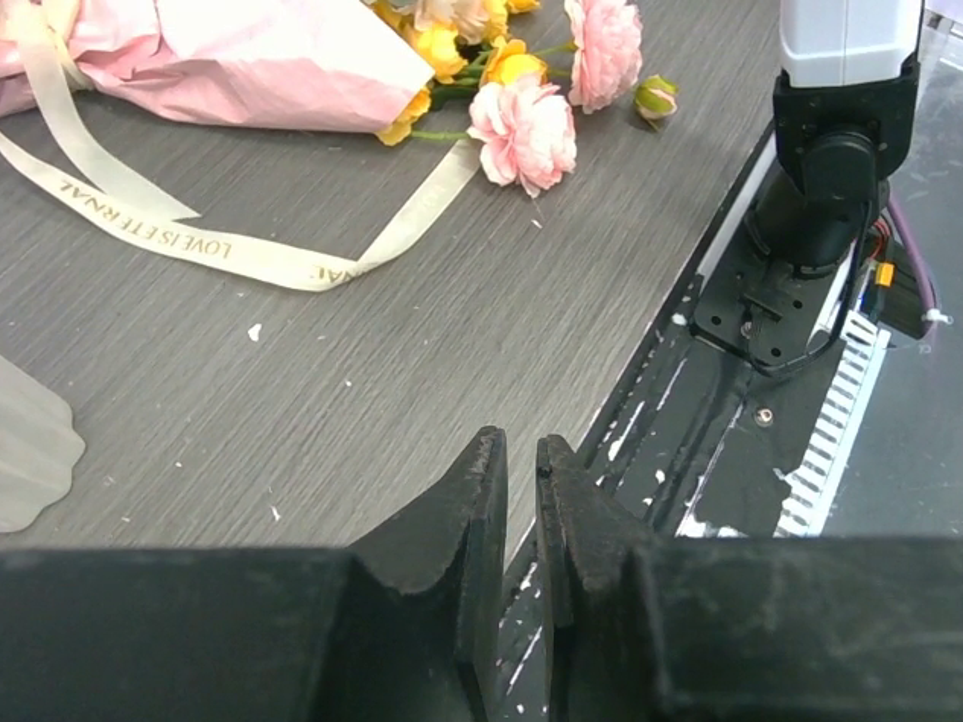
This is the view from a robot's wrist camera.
A crop window starts centred on the image; to bring it closer to the cream ribbon at (x=128, y=209), should it slide right or left?
Options: right | left
left
Would it be false to say the cream ribbon at (x=128, y=209) is to the left of the green stem at (x=419, y=136) from the camera's view?
Options: no | yes
no
